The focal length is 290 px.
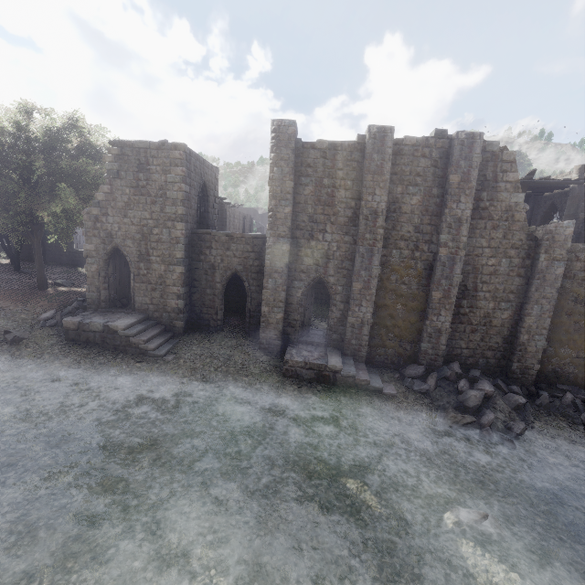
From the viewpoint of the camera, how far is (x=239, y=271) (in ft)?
59.1

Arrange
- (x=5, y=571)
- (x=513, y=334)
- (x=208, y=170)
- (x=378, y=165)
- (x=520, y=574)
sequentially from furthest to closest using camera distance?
1. (x=208, y=170)
2. (x=513, y=334)
3. (x=378, y=165)
4. (x=520, y=574)
5. (x=5, y=571)

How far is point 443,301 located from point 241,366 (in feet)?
37.9

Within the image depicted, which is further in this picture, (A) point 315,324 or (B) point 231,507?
(A) point 315,324

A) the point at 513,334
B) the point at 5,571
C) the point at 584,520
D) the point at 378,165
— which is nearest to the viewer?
the point at 5,571

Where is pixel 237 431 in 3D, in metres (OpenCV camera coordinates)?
(-2.26, 5.70, 11.96)

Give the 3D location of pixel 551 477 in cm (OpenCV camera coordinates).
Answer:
(1029, 735, 1161)

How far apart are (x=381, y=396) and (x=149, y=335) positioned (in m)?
12.8

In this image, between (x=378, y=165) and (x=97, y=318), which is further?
(x=97, y=318)

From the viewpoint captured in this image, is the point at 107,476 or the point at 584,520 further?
the point at 584,520

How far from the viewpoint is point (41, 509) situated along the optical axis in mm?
8172

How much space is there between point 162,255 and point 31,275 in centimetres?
1632

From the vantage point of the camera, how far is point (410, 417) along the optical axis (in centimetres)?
1392

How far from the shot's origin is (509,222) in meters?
15.2

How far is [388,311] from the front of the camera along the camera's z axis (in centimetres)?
1661

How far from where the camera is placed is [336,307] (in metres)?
16.9

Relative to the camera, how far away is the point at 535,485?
1123cm

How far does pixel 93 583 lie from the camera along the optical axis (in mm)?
6715

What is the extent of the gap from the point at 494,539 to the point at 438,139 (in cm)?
1647

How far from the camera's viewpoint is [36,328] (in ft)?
54.2

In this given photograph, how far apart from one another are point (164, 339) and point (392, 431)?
12747 mm

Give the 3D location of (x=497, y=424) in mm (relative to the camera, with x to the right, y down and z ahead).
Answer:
(9646, 6209, 13750)

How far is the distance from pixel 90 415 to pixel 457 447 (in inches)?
606
